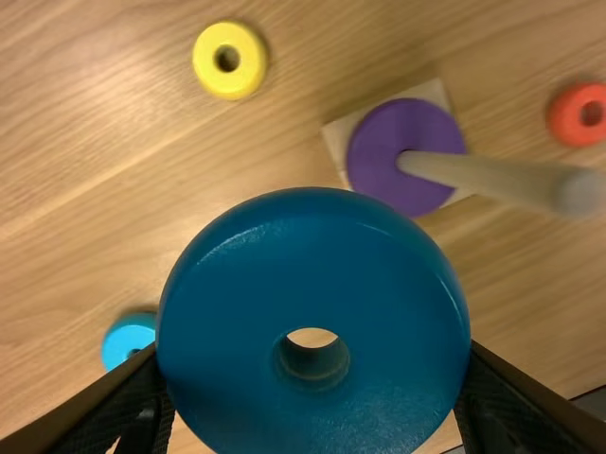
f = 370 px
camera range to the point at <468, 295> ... 0.30 metres
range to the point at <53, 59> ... 0.25 metres
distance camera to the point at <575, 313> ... 0.30 metres
